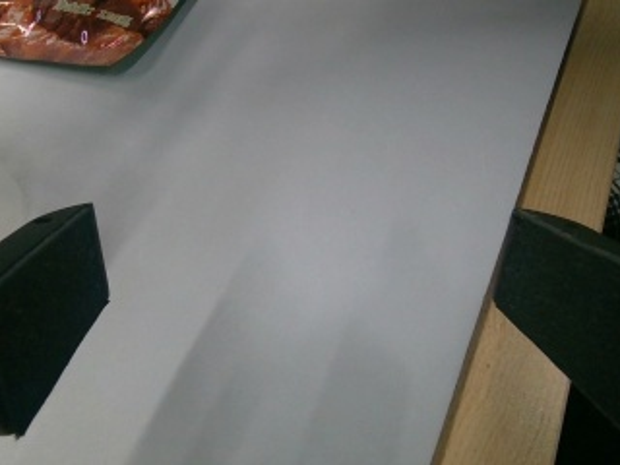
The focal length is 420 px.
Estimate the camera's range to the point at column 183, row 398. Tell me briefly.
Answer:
About 120 millimeters.
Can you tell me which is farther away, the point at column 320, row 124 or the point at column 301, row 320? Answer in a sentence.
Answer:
The point at column 320, row 124, it's more distant.
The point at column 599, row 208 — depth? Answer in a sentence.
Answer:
The camera is 164 millimeters from the point at column 599, row 208.
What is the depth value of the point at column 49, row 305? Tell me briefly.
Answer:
70 millimeters or so.
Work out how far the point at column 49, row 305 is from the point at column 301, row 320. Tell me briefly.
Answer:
Looks like 77 millimeters.
